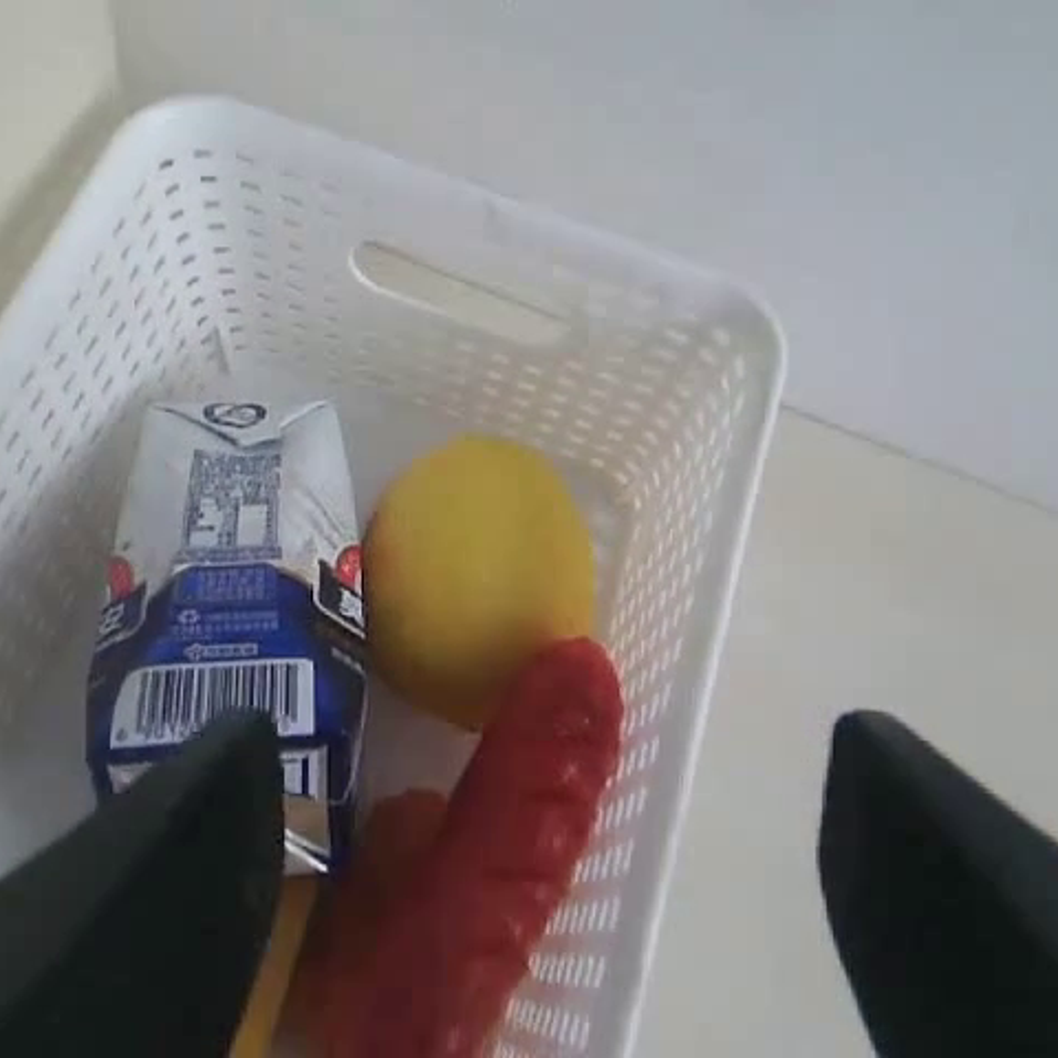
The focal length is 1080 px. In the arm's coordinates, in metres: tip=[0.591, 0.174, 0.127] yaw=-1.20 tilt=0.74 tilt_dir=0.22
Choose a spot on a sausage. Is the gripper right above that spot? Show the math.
Sausage: at (486, 849)
Going straight down, the gripper lands at: (474, 843)
Offset right in the image: about 0.002 m
Offset up in the image: about -0.001 m
Image right, in the arm's axes = (cos(yaw), sin(yaw)) = (cos(-1.20), sin(-1.20)) = (0.362, -0.932)
Image up, in the arm's axes = (-sin(yaw), cos(yaw)) = (0.932, 0.362)
Move = offset right * image right + offset up * image up = 0.002 * (0.362, -0.932) + (-0.001) * (0.932, 0.362) = (0.000, -0.002) m
Goal = tip + move = (0.591, 0.174) + (0.000, -0.002) = (0.591, 0.172) m
Length of the move = sqrt(0.000^2 + (-0.002)^2) = 0.002 m
Lined up (within 0.02 m)? 0.002 < 0.02, so yes
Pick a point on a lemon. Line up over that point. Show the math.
Lemon: at (479, 576)
Going straight down, the gripper lands at: (474, 843)
Offset right in the image: about 0.000 m
Offset up in the image: about 0.057 m
Image right, in the arm's axes = (cos(yaw), sin(yaw)) = (cos(-1.20), sin(-1.20)) = (0.362, -0.932)
Image up, in the arm's axes = (-sin(yaw), cos(yaw)) = (0.932, 0.362)
Move = offset right * image right + offset up * image up = 0.000 * (0.362, -0.932) + 0.057 * (0.932, 0.362) = (0.053, 0.021) m
Goal = tip + move = (0.591, 0.174) + (0.053, 0.021) = (0.644, 0.195) m
Length of the move = sqrt(0.053^2 + 0.021^2) = 0.057 m
Lined up before the move (within 0.02 m)? 0.057 >= 0.02, so no
